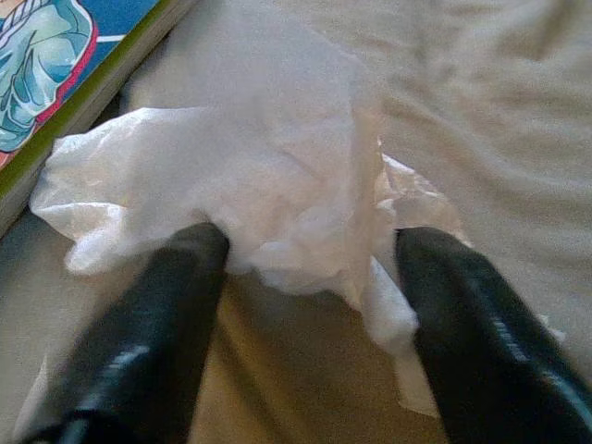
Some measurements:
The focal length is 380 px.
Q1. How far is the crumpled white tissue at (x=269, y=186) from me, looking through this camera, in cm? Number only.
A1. 9.7

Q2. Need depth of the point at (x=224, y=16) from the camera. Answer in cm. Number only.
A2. 13.4

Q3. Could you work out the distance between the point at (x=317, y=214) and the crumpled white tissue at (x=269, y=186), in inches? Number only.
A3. 0.6

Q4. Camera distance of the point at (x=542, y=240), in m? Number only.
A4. 0.115

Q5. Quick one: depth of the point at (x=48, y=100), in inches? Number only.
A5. 4.5

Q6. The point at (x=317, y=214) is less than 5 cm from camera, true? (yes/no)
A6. no

